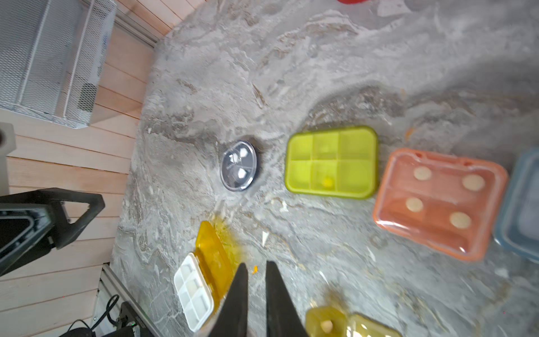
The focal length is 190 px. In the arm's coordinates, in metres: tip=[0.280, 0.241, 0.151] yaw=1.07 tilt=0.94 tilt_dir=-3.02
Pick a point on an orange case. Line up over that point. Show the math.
Orange case: at (440, 201)
Spot straight below the gripper: (340, 245)
Offset right in the picture ≈ 0.083 m
Offset up in the picture ≈ 0.040 m
Picture right, in the arm's axes = (cos(yaw), sin(yaw)) = (cos(1.07), sin(1.07)) = (0.480, 0.877)
Picture up, in the arm's axes = (-sin(yaw), cos(yaw)) = (-0.877, 0.480)
Move = offset right × picture right + offset up × picture up = 0.083 × (0.480, 0.877) + 0.040 × (-0.877, 0.480) = (0.005, 0.092) m
Goal = tip + move = (0.280, 0.241) + (0.005, 0.092) = (0.285, 0.333) m
Length of the move = √(0.005² + 0.092²) = 0.092 m
Lined up already (within 0.02 m)? 0.092 ≥ 0.02, so no
